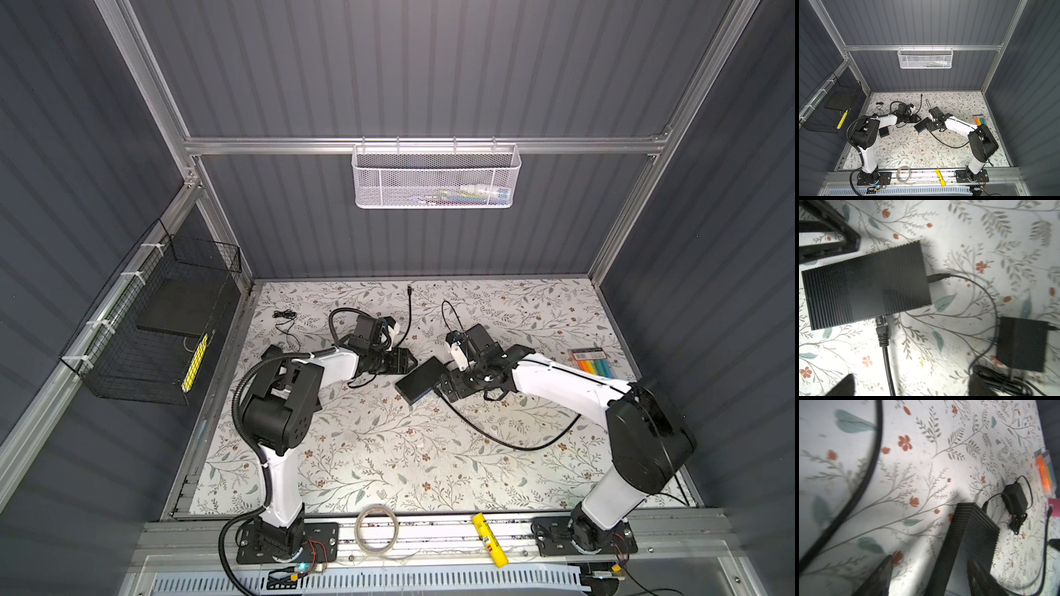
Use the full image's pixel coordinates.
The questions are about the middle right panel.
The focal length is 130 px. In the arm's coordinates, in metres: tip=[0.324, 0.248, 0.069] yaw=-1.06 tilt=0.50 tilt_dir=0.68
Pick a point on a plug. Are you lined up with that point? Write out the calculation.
Plug: at (882, 326)
Spot straight below the gripper: (915, 353)
Gap right in the picture ≈ -0.040 m
Gap up in the picture ≈ 0.033 m
Picture right, in the arm's axes = (cos(yaw), sin(yaw)) = (cos(-1.06), sin(-1.06)) = (0.489, -0.872)
Picture up, in the arm's axes = (-sin(yaw), cos(yaw)) = (0.872, 0.489)
Move = gap right × picture right + gap up × picture up = -0.040 × (0.489, -0.872) + 0.033 × (0.872, 0.489) = (0.009, 0.051) m
Target = tip + move = (0.324, 0.248) + (0.009, 0.051) = (0.333, 0.299) m
Distance to move = √(0.009² + 0.051²) = 0.052 m
Lined up (within 0.02 m)? 0.052 ≥ 0.02, so no
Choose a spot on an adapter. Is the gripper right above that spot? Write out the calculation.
Adapter: at (1022, 343)
Spot straight below the gripper: (915, 353)
Gap right in the picture ≈ 0.110 m
Gap up in the picture ≈ 0.019 m
Picture right, in the arm's axes = (cos(yaw), sin(yaw)) = (cos(-1.06), sin(-1.06)) = (0.489, -0.872)
Picture up, in the arm's axes = (-sin(yaw), cos(yaw)) = (0.872, 0.489)
Move = gap right × picture right + gap up × picture up = 0.110 × (0.489, -0.872) + 0.019 × (0.872, 0.489) = (0.070, -0.087) m
Target = tip + move = (0.324, 0.248) + (0.070, -0.087) = (0.394, 0.161) m
Distance to move = √(0.070² + (-0.087)²) = 0.112 m
Lined up (within 0.02 m)? 0.112 ≥ 0.02, so no
